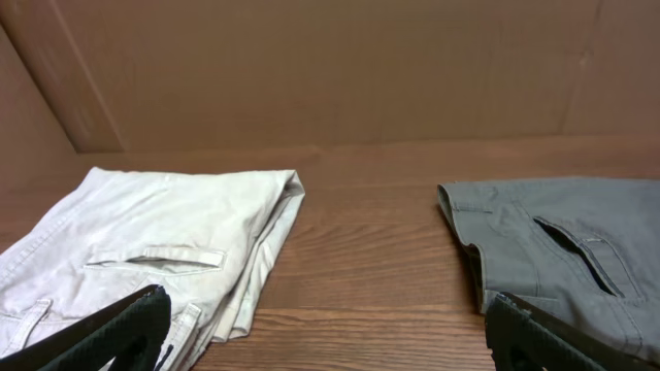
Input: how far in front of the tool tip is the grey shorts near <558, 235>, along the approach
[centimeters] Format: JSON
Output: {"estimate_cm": 19.3}
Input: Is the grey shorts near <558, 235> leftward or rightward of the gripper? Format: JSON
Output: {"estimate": "right"}
